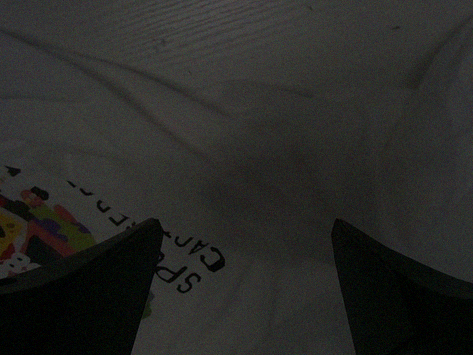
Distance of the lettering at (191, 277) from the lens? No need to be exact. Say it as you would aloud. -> Twenty-six centimetres
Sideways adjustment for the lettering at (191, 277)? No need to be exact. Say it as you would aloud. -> Left by five centimetres
